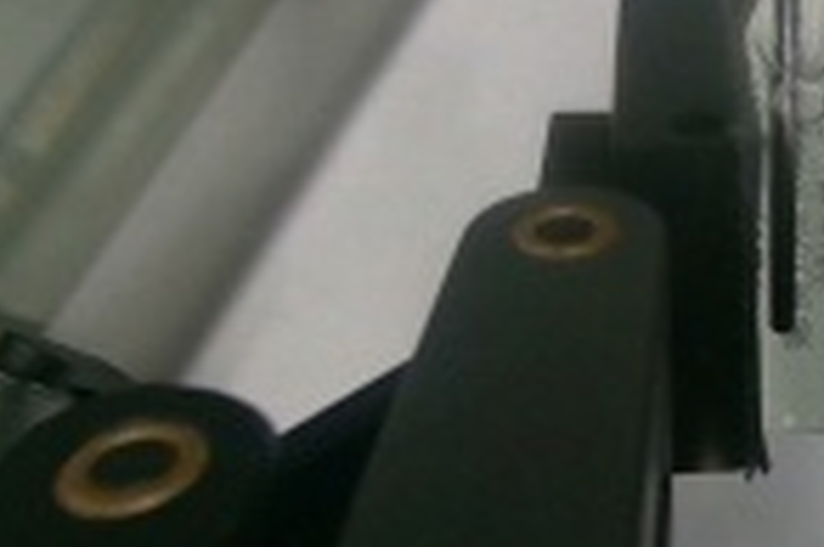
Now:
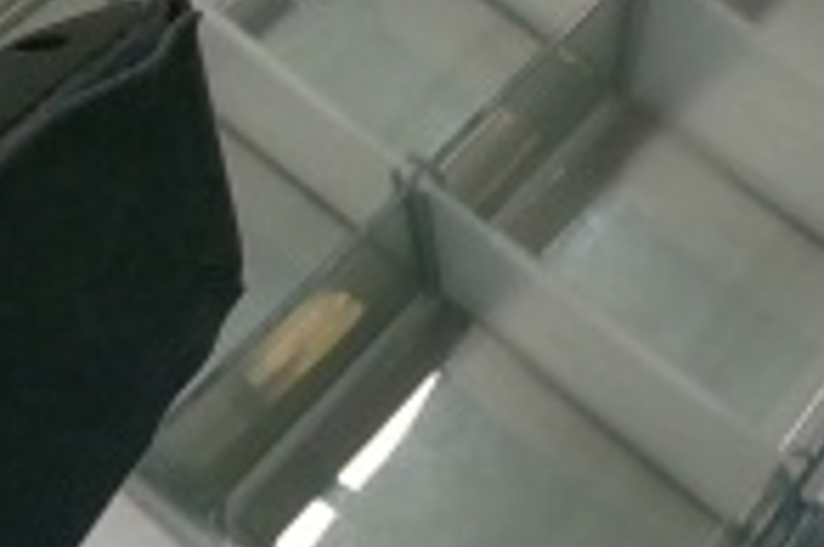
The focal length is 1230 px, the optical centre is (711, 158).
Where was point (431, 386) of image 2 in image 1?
out of view
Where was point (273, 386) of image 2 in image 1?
out of view
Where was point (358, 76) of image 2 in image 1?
out of view
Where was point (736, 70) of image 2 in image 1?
out of view
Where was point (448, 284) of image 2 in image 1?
out of view
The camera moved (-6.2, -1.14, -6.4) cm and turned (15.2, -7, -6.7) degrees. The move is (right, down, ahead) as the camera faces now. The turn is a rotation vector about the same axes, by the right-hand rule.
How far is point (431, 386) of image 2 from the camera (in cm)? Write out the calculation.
Match in image 1: out of view, so can't triangulate
Depth by eye ≈ 19.0 cm
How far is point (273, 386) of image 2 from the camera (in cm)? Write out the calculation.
Match in image 1: out of view, so can't triangulate
Depth by eye ≈ 16.6 cm
